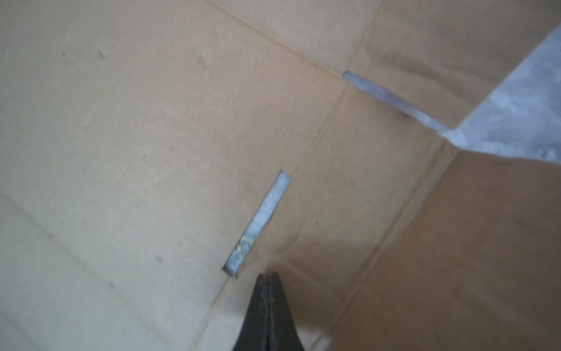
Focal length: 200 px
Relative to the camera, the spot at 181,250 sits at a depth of 108 millimeters.
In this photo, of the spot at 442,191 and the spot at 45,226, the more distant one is the spot at 45,226.
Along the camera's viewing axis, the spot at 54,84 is 120 millimeters out.
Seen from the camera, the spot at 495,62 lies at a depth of 85 millimeters.
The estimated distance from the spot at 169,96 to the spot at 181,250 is 80 millimeters.
